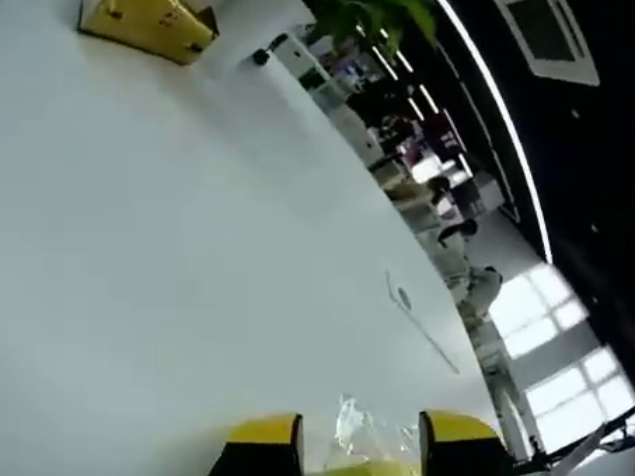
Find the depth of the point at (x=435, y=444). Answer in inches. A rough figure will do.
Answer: 3
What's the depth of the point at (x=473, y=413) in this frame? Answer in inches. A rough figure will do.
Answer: 17
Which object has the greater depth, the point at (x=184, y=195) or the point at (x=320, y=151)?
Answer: point at (x=320, y=151)
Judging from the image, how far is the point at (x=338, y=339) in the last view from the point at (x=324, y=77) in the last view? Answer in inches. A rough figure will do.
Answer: 115
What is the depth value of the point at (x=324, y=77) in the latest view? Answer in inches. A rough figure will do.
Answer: 103
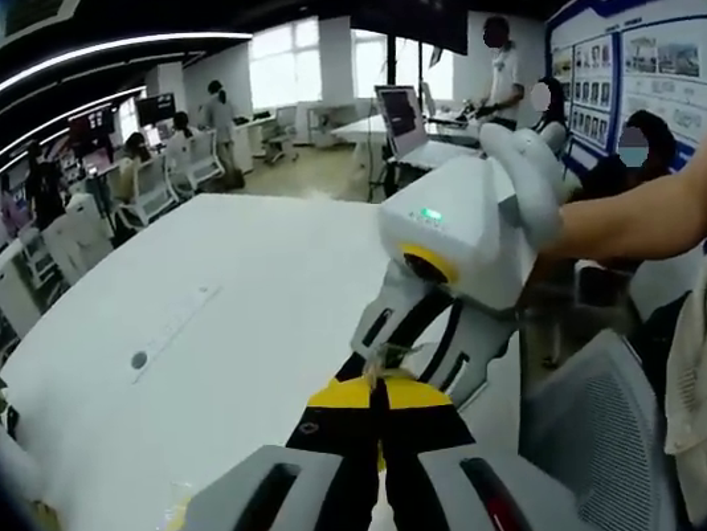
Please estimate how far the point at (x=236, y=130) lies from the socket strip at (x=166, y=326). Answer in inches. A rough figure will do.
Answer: 158
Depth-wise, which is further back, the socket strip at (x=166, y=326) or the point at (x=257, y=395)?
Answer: socket strip at (x=166, y=326)
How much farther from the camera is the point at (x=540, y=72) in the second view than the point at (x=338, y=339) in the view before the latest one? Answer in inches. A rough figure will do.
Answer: 101
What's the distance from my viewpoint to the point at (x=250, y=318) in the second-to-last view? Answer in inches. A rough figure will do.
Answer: 6
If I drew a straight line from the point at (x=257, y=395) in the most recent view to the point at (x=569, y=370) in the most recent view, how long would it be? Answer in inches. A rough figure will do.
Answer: 16
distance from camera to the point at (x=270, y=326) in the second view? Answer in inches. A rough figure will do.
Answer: 18
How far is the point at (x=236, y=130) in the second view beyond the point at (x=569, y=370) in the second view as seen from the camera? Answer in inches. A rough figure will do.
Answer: 131
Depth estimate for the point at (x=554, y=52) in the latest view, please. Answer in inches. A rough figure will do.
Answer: 89
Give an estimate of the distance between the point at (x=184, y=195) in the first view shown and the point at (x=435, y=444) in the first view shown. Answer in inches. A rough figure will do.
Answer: 7
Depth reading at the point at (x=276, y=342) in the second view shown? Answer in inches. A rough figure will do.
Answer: 17
